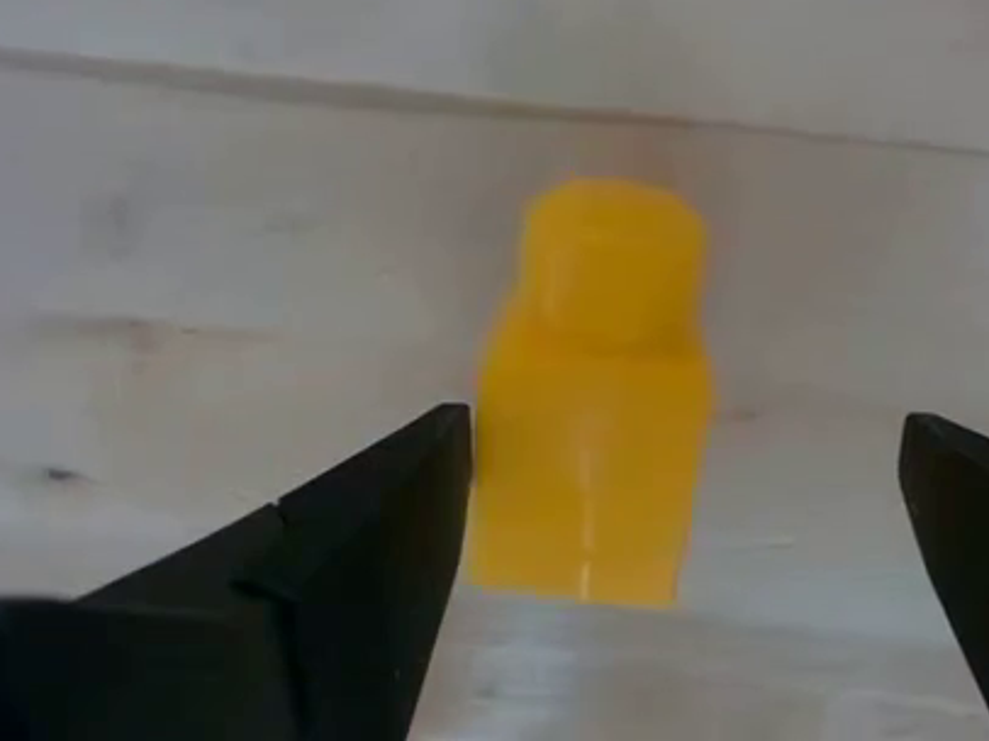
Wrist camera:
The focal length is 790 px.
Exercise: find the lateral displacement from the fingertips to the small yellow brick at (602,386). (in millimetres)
left 12

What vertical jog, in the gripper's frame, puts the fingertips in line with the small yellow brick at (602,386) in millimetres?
up 7

